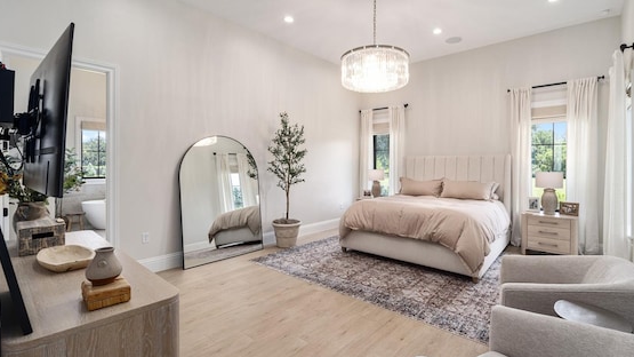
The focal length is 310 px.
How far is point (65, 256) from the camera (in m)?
1.415
